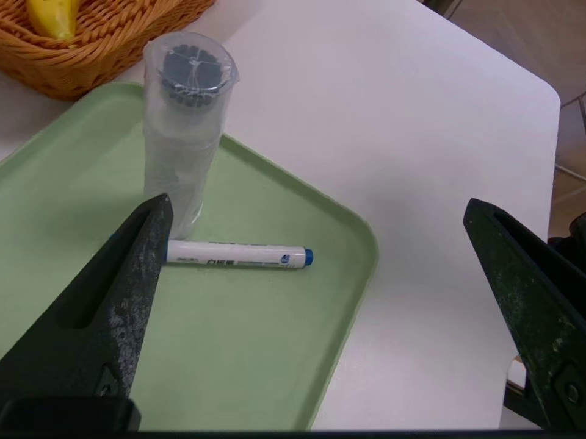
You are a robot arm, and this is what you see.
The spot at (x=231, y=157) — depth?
roughly 334 millimetres
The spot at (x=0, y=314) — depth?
roughly 230 millimetres
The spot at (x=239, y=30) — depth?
roughly 416 millimetres
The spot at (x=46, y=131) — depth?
roughly 282 millimetres
